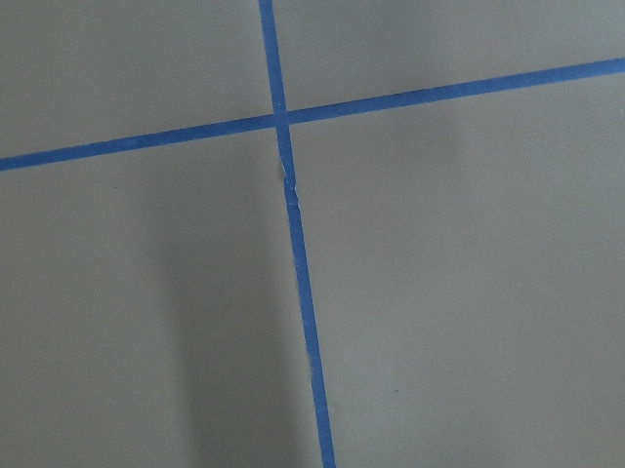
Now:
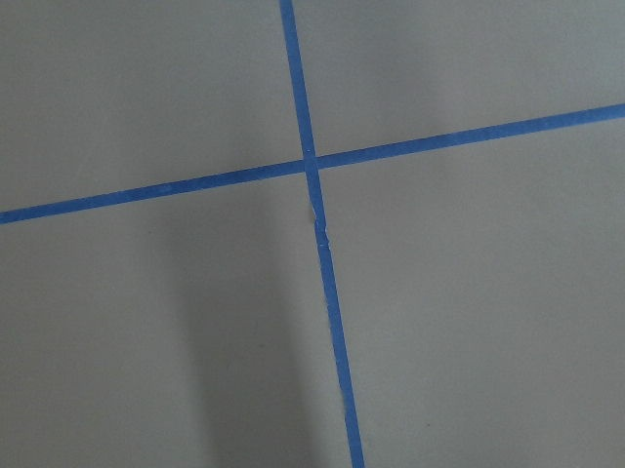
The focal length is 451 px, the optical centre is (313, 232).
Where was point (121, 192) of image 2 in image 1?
[85, 145]
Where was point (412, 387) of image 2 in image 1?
[381, 352]
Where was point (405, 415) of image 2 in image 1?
[373, 381]
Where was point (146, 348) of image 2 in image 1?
[110, 307]
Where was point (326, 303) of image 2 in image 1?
[295, 264]
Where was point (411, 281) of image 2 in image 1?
[382, 242]
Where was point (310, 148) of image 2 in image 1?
[280, 102]
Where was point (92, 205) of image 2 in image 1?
[55, 158]
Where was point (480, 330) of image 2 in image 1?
[452, 294]
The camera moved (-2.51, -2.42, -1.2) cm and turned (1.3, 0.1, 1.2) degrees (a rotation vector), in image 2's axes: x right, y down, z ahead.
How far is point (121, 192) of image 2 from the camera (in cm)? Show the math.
In image 1: (85, 145)
Lens distortion: small
With the camera's turn undone = (85, 145) rotated by (-1.3, -0.1, -1.2) degrees = (83, 160)
Disparity in x = 83 − 121 = -38 px
Pixels from centre = 83 − 313 = -230 px
Depth = (focal length × move right − pixels from centre × move ahead) ÷ disparity = (451 × (-2.51) − (-230) × (-1.2)) ÷ (-38) = (-1132.01 − 276) ÷ (-38) = -1408.01 ÷ (-38) = 37.1 cm
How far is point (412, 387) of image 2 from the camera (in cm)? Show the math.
In image 1: (381, 352)
Lens distortion: small
With the camera's turn undone = (381, 352) rotated by (-1.3, -0.1, -1.2) degrees = (383, 362)
Disparity in x = 383 − 412 = -29 px
Pixels from centre = 383 − 313 = 70 px
Depth = (focal length × move right − pixels from centre × move ahead) ÷ disparity = (451 × (-2.51) − 70 × (-1.2)) ÷ (-29) = (-1132.01 − (-84)) ÷ (-29) = -1048.01 ÷ (-29) = 36.1 cm
